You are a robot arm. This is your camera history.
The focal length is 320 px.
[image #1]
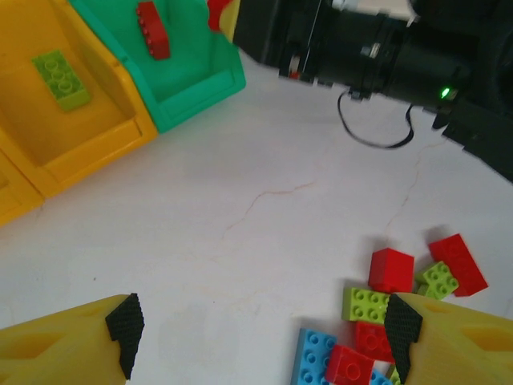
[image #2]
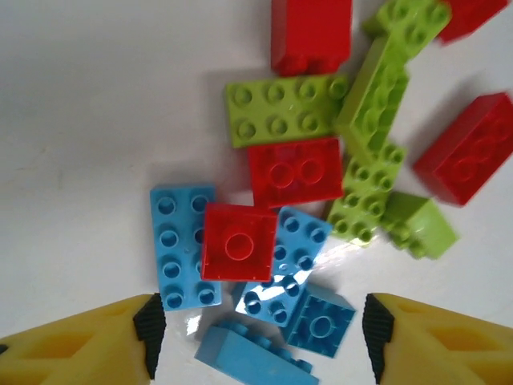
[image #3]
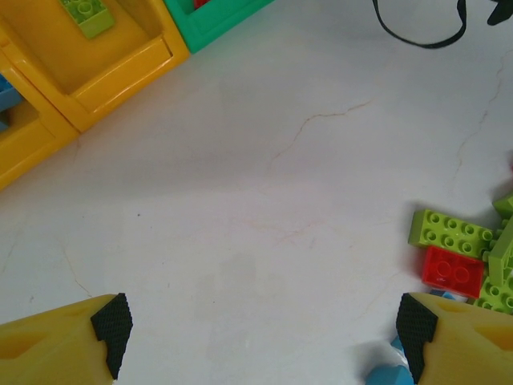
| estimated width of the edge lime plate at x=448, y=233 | 1.1 inches |
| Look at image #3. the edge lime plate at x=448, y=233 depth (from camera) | 10.8 inches |
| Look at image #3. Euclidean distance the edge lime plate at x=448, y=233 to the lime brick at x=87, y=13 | 15.2 inches |
